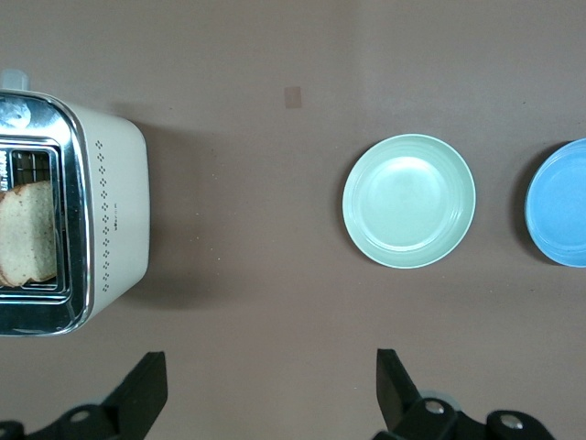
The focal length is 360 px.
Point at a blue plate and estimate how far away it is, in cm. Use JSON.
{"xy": [560, 204], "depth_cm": 54.4}
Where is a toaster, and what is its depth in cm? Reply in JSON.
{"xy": [114, 211], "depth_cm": 40.6}
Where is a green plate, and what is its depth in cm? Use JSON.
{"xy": [409, 201], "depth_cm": 53.7}
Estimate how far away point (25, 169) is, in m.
0.35
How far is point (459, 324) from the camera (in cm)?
57.9
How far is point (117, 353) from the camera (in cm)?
56.7
